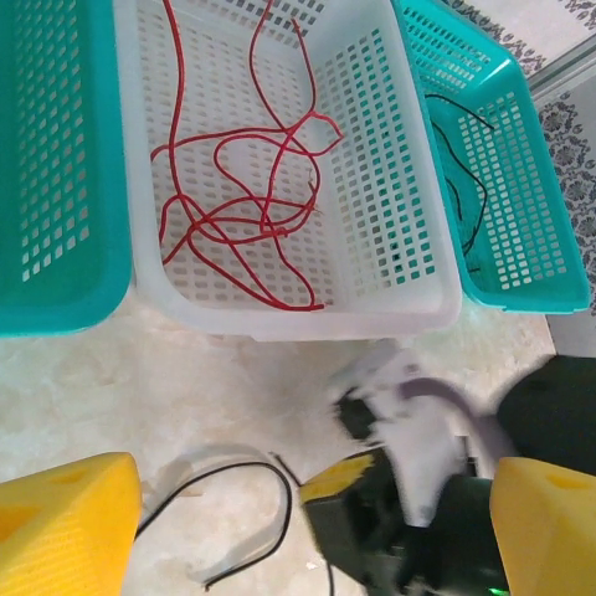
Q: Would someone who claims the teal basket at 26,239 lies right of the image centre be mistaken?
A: yes
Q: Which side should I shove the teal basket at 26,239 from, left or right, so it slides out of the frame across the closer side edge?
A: right
